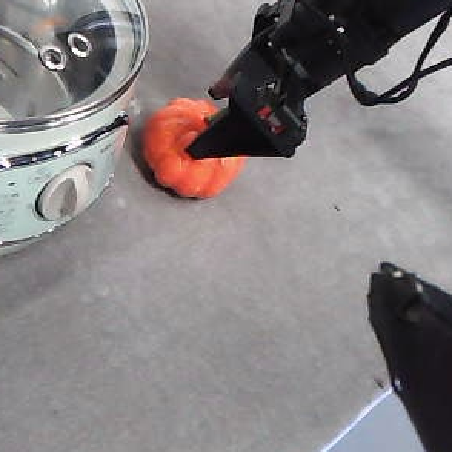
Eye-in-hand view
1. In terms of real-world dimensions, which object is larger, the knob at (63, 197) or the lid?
The lid.
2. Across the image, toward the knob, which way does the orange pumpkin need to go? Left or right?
Left.
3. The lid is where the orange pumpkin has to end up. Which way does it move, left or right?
Left.
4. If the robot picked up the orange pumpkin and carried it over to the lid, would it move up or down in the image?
Up.
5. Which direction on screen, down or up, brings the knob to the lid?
Up.
